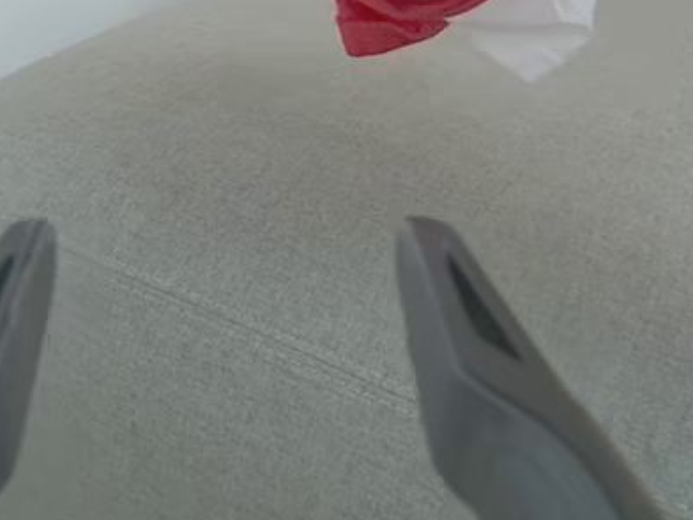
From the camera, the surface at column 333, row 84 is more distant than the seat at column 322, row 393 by 142 millimetres.
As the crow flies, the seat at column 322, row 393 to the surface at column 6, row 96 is 265 millimetres.
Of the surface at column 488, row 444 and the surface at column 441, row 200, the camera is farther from the surface at column 441, row 200.
